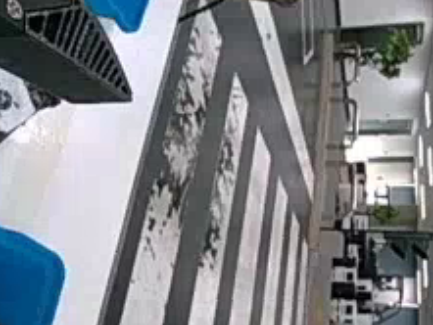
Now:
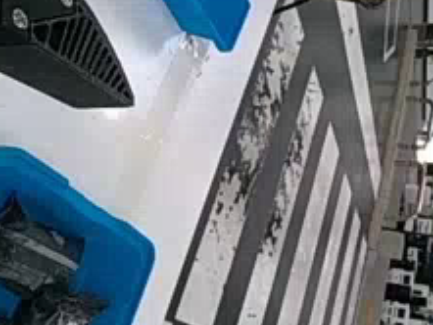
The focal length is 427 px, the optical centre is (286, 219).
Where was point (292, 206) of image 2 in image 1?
[229, 215]
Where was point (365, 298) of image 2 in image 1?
[312, 300]
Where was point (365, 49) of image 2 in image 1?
[285, 55]
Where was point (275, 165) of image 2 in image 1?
[206, 174]
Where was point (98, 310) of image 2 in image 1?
out of view
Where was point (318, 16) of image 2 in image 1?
[234, 21]
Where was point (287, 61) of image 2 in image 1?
[207, 68]
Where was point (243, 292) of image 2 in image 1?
[187, 310]
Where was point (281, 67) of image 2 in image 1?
[201, 74]
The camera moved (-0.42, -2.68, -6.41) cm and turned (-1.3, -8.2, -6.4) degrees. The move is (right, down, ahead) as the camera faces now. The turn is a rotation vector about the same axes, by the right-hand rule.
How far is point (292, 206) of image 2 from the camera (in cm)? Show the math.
In image 1: (229, 215)
Lens distortion: small
Corrected for the turn = (229, 215) rotated by (1.3, 8.2, 6.4) degrees = (292, 203)
Parallax in y = 203 - 206 = -3 px, too small to triangulate
Depth ≈ 339.9 cm
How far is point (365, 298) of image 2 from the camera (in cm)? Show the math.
In image 1: (312, 300)
Lens distortion: small
Corrected for the turn = (312, 300) rotated by (1.3, 8.2, 6.4) degrees = (365, 297)
Parallax in y = 297 - 298 = -1 px, too small to triangulate
Depth ≈ 733.4 cm
